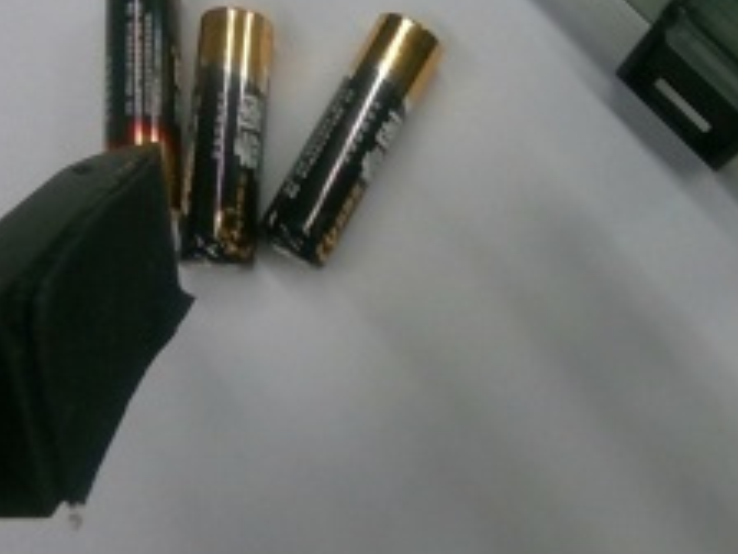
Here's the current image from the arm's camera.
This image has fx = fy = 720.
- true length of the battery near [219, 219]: 5 cm
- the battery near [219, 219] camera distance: 13 cm
